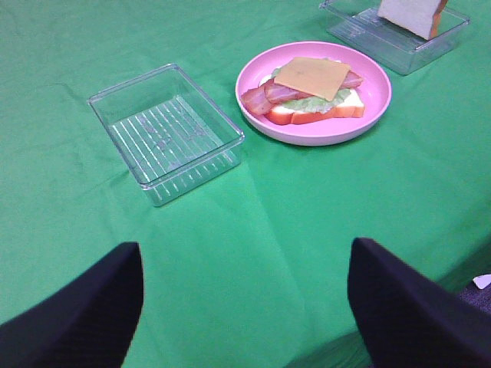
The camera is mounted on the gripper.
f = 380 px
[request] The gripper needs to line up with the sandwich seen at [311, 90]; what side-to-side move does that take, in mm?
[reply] 96 to the right
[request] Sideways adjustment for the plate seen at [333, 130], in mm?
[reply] 123 to the right
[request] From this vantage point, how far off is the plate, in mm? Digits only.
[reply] 500
